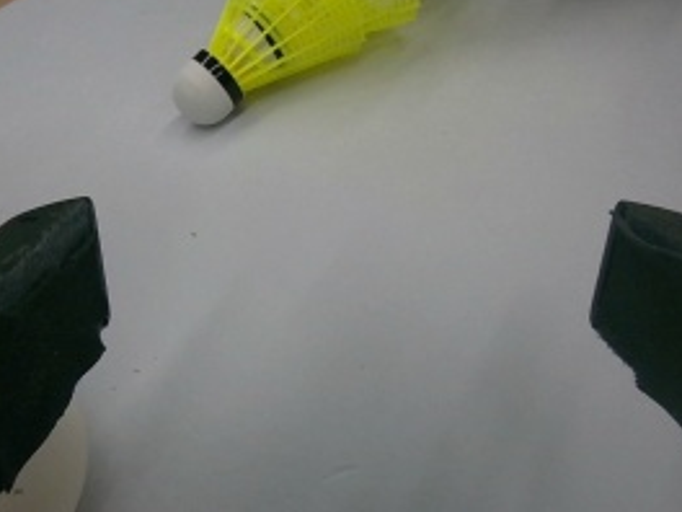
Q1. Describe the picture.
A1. A yellow shuttlecock with a white tip lies on a pale surface, with two dark gripper fingers at the sides and part of a rounded off-white object at the bottom left.

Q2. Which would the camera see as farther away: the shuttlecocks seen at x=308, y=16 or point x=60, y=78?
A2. point x=60, y=78

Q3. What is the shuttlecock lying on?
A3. The shuttlecock is lying on a plain, pale surface.

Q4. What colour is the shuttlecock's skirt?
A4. The skirt is bright neon yellow.

